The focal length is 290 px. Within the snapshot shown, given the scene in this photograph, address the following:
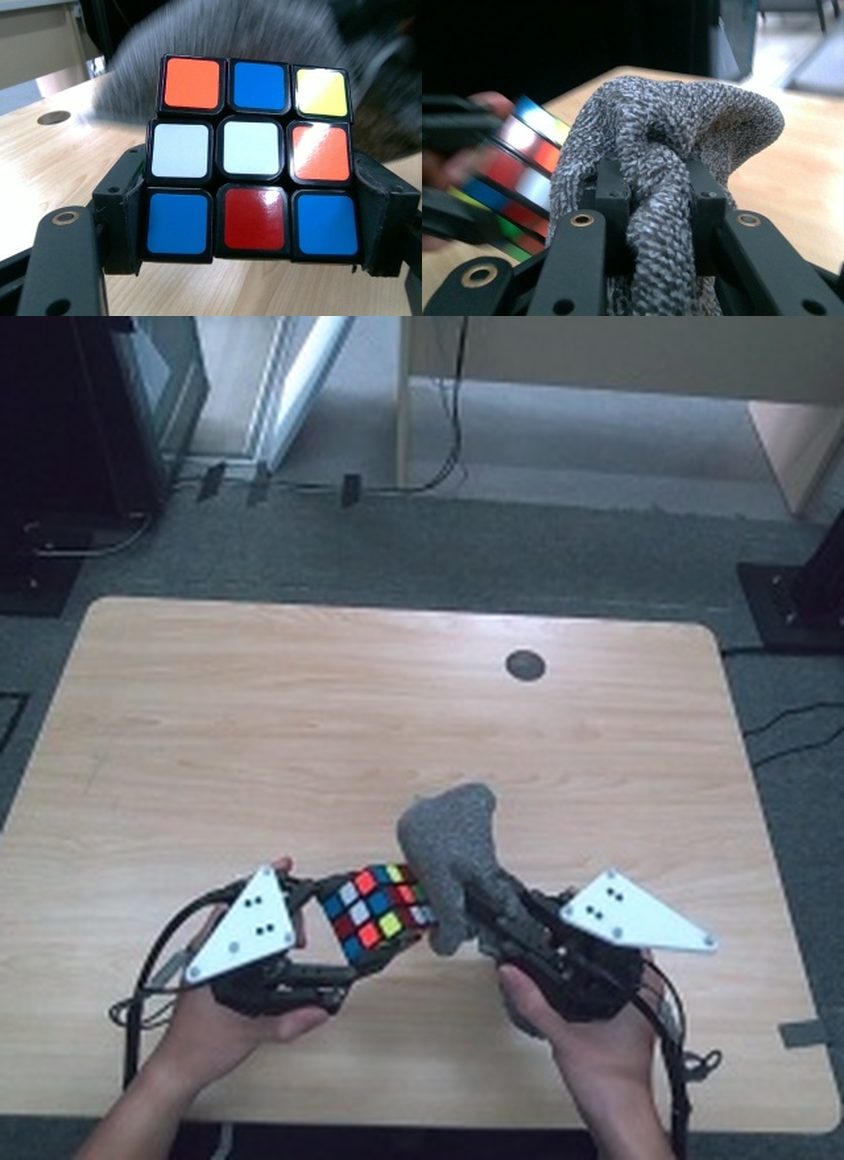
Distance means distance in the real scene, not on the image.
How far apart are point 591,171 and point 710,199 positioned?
0.123ft

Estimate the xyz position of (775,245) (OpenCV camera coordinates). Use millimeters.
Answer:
(30, 19, 62)

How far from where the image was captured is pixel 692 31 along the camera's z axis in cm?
137.4

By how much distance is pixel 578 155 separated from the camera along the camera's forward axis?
0.306 ft

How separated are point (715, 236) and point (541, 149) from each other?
9.3cm

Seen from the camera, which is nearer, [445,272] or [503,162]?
[503,162]

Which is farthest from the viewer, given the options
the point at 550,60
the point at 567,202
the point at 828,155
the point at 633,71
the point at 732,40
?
the point at 732,40

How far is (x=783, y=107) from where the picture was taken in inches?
18.02

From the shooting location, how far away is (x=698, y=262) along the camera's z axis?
0.260 feet

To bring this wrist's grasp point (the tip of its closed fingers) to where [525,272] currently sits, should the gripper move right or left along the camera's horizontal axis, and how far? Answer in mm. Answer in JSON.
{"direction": "left", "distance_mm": 30}

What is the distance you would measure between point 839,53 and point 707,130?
8.984ft

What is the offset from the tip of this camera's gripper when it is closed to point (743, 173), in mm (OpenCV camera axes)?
(127, 12, 235)

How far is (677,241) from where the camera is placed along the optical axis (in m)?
0.070

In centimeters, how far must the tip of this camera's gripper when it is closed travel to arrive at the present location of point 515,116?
7.3

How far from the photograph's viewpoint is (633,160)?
8.3 centimetres

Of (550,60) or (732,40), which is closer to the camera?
(550,60)

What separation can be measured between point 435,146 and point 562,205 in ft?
0.449

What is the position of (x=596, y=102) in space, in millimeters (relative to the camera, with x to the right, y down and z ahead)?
(-12, -19, 98)

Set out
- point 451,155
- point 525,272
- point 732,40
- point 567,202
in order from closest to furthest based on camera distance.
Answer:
point 525,272, point 567,202, point 451,155, point 732,40

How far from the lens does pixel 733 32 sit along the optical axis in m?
1.882

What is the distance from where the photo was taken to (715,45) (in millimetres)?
1478

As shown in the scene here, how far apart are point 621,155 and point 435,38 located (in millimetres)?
1034

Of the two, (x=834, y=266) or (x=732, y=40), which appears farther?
(x=732, y=40)

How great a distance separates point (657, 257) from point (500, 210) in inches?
3.55

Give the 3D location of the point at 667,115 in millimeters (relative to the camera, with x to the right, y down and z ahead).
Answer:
(11, -13, 89)

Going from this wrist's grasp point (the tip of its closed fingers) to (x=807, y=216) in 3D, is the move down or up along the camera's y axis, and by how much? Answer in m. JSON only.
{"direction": "down", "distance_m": 0.051}

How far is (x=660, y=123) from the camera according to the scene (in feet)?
0.291
